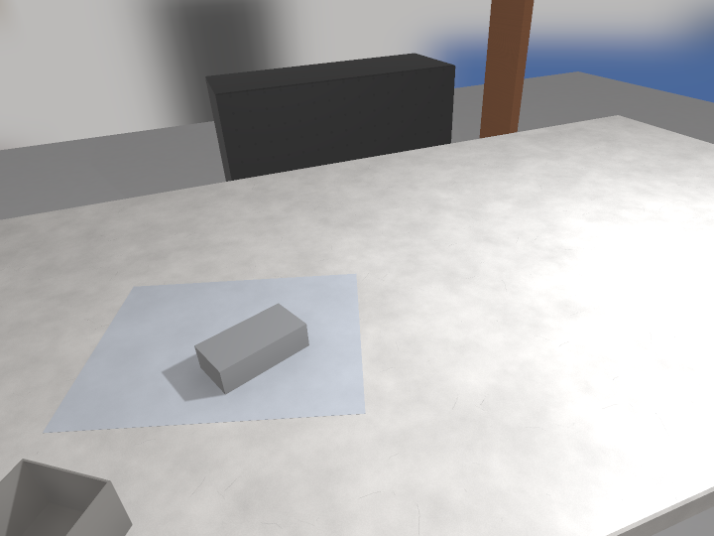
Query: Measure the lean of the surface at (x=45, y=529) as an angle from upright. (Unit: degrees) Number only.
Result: 90
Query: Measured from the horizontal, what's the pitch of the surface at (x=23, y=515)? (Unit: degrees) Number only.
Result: 90
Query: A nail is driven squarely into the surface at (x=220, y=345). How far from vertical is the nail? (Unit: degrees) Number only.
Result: 0
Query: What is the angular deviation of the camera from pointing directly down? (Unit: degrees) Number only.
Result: 58
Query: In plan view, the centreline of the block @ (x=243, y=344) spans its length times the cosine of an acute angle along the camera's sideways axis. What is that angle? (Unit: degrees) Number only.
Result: 42
